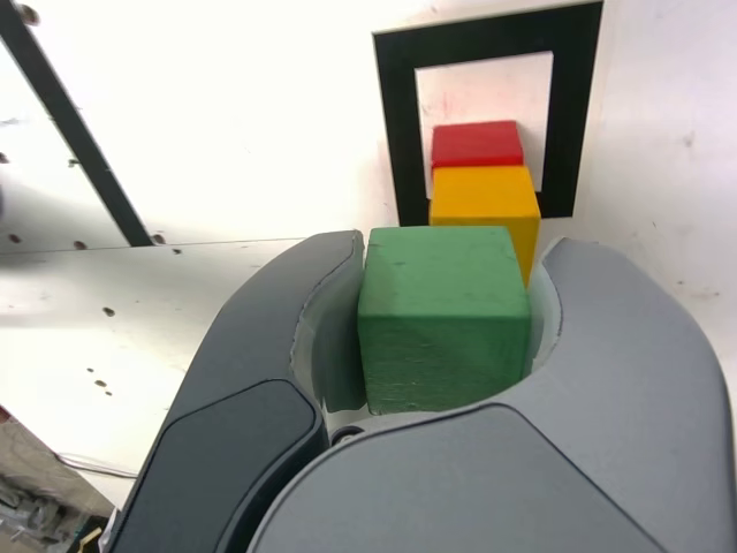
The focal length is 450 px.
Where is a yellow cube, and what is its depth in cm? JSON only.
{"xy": [485, 196], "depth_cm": 17.4}
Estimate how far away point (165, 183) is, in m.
0.27
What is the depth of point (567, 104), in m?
0.21
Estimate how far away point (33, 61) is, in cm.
23.4
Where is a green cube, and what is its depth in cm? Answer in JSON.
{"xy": [445, 318], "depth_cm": 9.9}
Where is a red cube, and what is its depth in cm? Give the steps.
Location: (476, 145)
Edges: (432, 145), (521, 142)
Size in pixels = √((521 - 432)² + (145 - 142)²) = 89 px
Actual size ≈ 3.9 cm
Distance = focal length × actual size / size in pixels = 450 × 3.9 / 89 = 19.7 cm
